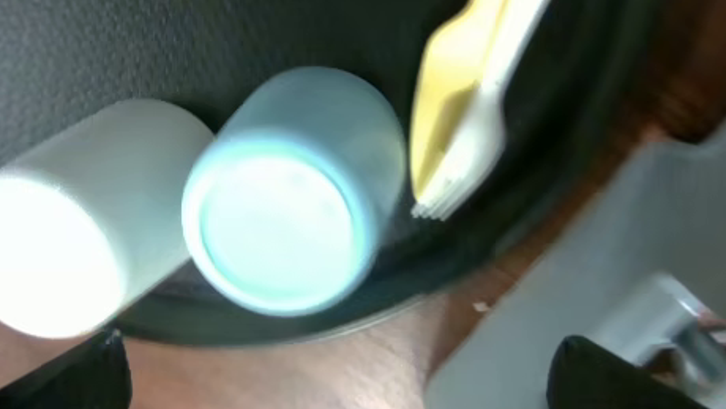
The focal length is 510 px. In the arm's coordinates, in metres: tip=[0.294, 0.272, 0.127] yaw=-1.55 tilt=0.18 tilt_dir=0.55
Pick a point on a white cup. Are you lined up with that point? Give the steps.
White cup: at (76, 231)
Spot straight below the gripper: (356, 250)
Error right in the image ≈ -0.083 m
Error up in the image ≈ 0.001 m
Image right, in the arm's axes = (cos(yaw), sin(yaw)) = (cos(-1.55), sin(-1.55)) = (0.021, -1.000)
Image up, in the arm's axes = (-sin(yaw), cos(yaw)) = (1.000, 0.021)
Move = error right × image right + error up × image up = -0.083 × (0.021, -1.000) + 0.001 × (1.000, 0.021) = (-0.001, 0.083) m
Target = tip + move = (0.294, 0.272) + (-0.001, 0.083) = (0.293, 0.355) m
Distance to move = √((-0.001)² + 0.083²) = 0.083 m
Lined up (within 0.02 m)? 0.083 ≥ 0.02, so no
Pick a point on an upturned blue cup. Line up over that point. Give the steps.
Upturned blue cup: at (294, 190)
Spot straight below the gripper: (356, 250)
Error right in the image ≈ -0.018 m
Error up in the image ≈ 0.016 m
Image right, in the arm's axes = (cos(yaw), sin(yaw)) = (cos(-1.55), sin(-1.55)) = (0.021, -1.000)
Image up, in the arm's axes = (-sin(yaw), cos(yaw)) = (1.000, 0.021)
Move = error right × image right + error up × image up = -0.018 × (0.021, -1.000) + 0.016 × (1.000, 0.021) = (0.016, 0.018) m
Target = tip + move = (0.294, 0.272) + (0.016, 0.018) = (0.310, 0.290) m
Distance to move = √(0.016² + 0.018²) = 0.024 m
Lined up before the move (within 0.02 m)? 0.024 ≥ 0.02, so no
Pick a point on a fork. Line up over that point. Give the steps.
Fork: at (472, 95)
Spot straight below the gripper: (356, 250)
Error right in the image ≈ 0.040 m
Error up in the image ≈ 0.034 m
Image right, in the arm's axes = (cos(yaw), sin(yaw)) = (cos(-1.55), sin(-1.55)) = (0.021, -1.000)
Image up, in the arm's axes = (-sin(yaw), cos(yaw)) = (1.000, 0.021)
Move = error right × image right + error up × image up = 0.040 × (0.021, -1.000) + 0.034 × (1.000, 0.021) = (0.035, -0.039) m
Target = tip + move = (0.294, 0.272) + (0.035, -0.039) = (0.329, 0.233) m
Distance to move = √(0.035² + (-0.039)²) = 0.052 m
Lined up before the move (within 0.02 m)? 0.052 ≥ 0.02, so no
